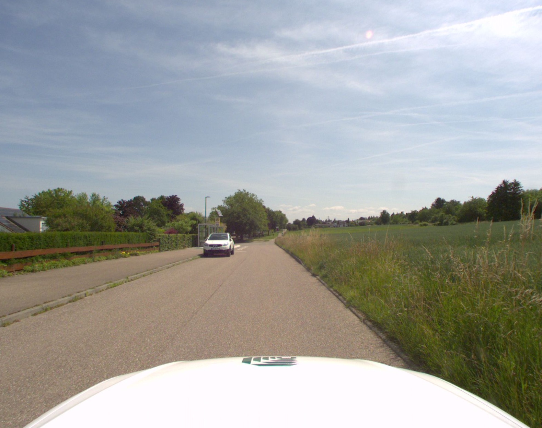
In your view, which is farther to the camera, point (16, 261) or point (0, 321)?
point (16, 261)

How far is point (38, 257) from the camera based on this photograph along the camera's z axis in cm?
1155

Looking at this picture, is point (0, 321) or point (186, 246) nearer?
point (0, 321)

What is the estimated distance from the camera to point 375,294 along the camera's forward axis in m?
5.91

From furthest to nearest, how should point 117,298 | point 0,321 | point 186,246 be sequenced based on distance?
point 186,246 > point 117,298 > point 0,321

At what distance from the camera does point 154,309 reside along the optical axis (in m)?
6.54

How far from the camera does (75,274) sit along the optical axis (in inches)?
430

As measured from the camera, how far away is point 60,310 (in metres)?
6.52

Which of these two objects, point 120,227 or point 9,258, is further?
point 120,227

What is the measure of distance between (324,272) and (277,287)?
6.76 ft

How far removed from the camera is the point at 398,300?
512cm

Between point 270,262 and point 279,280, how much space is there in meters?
6.87

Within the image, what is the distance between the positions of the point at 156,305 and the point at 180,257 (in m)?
13.3

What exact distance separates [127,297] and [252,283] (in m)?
3.51

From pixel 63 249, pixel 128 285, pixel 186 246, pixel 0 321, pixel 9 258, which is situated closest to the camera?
pixel 0 321

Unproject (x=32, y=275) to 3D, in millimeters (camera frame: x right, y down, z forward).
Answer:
(-7608, 1934, 10344)

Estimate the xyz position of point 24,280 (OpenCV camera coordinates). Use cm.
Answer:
(-698, 187, 917)

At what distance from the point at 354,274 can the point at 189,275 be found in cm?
647

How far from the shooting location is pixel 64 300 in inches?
279

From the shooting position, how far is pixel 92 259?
49.1ft

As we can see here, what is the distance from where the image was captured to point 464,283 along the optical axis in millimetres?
3258

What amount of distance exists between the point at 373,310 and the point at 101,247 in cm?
1467

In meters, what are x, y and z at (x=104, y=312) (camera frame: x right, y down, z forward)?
(-3.20, 1.88, 6.24)
